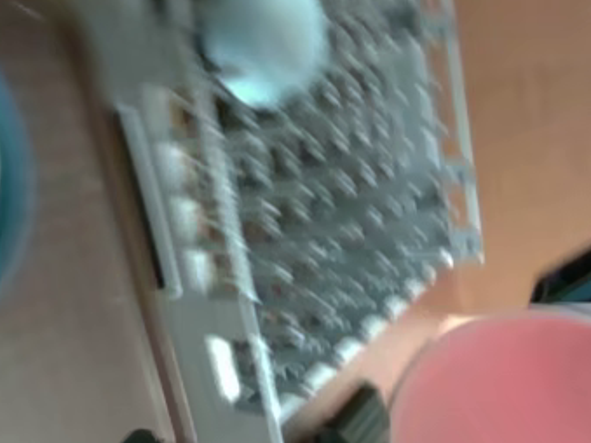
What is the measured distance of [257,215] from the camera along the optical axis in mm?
545

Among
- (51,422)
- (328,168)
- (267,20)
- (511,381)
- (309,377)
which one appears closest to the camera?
(511,381)

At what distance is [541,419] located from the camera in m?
0.13

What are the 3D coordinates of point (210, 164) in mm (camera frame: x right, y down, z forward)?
(-59, -38, 385)

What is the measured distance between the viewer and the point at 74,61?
15.83 inches

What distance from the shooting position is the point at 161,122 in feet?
1.29

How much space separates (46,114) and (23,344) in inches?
6.29

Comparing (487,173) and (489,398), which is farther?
(487,173)

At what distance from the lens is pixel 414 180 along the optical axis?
2.560 feet

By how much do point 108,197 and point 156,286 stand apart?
0.08 m

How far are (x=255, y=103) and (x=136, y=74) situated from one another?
0.12 meters

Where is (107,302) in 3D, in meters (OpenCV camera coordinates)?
(-0.143, 0.061, 0.415)

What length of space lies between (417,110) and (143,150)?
474 millimetres

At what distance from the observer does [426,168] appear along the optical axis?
0.80 meters

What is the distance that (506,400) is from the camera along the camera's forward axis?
0.14m

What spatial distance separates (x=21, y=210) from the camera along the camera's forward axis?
31.6cm

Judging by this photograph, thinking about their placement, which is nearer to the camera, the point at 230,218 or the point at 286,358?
the point at 230,218

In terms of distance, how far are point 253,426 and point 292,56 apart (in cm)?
29.5

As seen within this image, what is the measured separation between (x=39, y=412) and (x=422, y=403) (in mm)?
316

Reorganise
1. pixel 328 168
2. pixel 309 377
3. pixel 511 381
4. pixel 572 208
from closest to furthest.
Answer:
pixel 511 381, pixel 309 377, pixel 328 168, pixel 572 208

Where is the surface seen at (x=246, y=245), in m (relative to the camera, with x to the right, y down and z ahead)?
(-0.047, 0.022, 0.531)

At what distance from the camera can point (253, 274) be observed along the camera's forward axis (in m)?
0.54

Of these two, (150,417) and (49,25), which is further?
(150,417)
